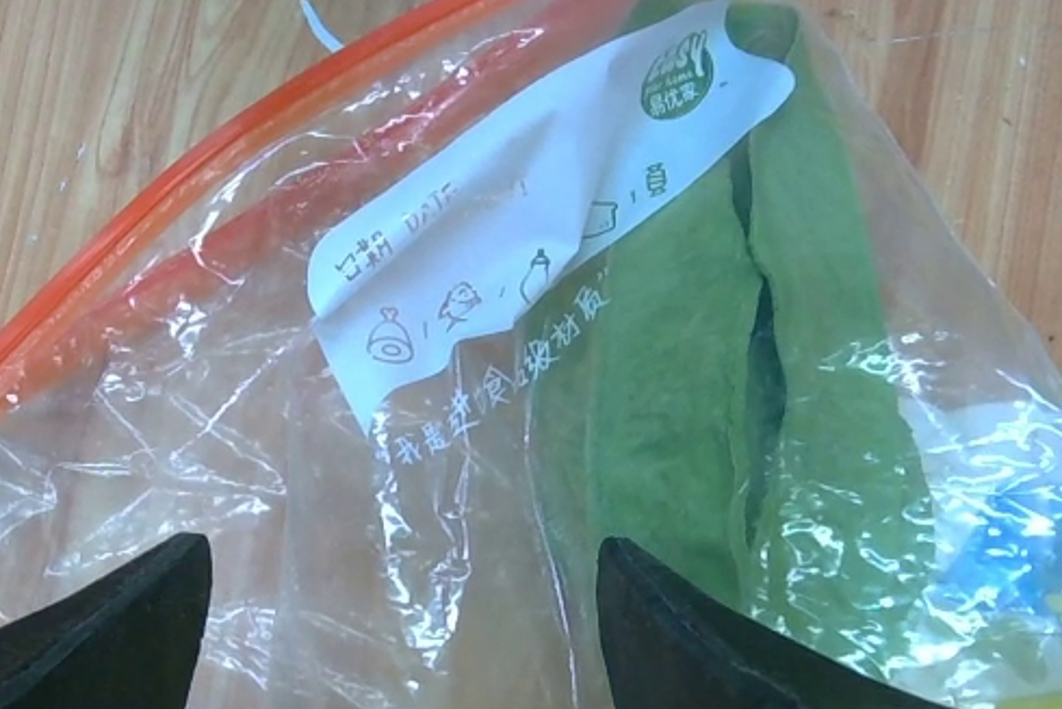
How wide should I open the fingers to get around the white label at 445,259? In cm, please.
3.7 cm

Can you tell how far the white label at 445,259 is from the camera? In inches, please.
7.1 in

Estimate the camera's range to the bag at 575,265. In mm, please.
187 mm

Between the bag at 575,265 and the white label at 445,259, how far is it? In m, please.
0.029 m

